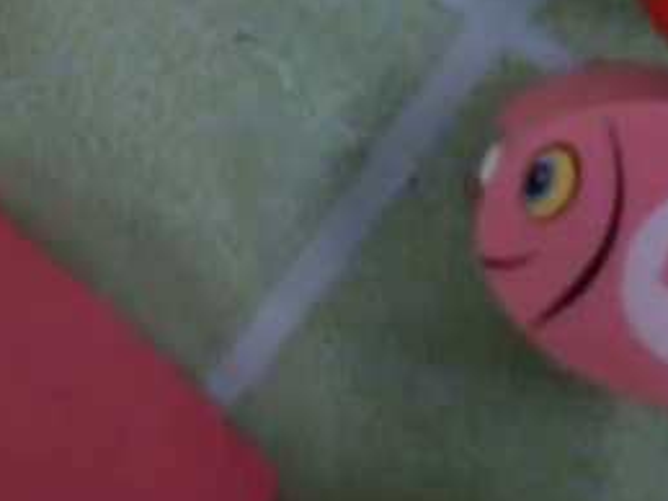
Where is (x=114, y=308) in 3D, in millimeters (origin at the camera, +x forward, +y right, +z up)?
(129, -17, -5)

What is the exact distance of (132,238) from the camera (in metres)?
0.127

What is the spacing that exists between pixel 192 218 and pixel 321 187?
1.0 centimetres

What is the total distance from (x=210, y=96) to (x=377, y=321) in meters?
0.022

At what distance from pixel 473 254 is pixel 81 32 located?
0.035 m

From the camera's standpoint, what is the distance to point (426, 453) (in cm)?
13.1

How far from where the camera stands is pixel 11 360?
113 millimetres

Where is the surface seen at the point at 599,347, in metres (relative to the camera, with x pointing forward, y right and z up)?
(0.114, 0.019, -0.007)

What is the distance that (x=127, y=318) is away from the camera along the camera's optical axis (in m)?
0.129

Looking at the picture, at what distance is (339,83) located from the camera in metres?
0.123

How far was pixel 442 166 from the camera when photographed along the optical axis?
123 mm

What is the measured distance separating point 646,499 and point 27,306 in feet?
0.173

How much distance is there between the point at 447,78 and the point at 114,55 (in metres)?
0.025

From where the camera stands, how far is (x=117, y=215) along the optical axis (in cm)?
12.7

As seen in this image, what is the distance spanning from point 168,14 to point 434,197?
0.081 ft

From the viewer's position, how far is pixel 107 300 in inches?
5.06

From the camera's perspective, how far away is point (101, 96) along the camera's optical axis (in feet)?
0.408

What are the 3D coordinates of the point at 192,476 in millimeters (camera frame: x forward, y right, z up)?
(120, -10, -17)
